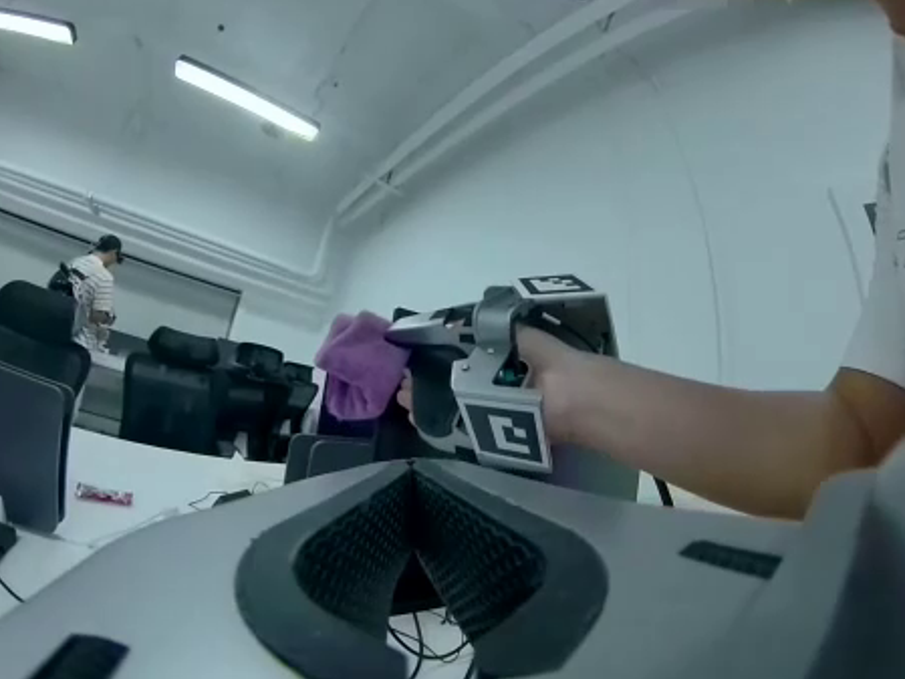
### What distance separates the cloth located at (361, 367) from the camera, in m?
0.270 metres

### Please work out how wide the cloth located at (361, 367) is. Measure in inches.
3.1 inches

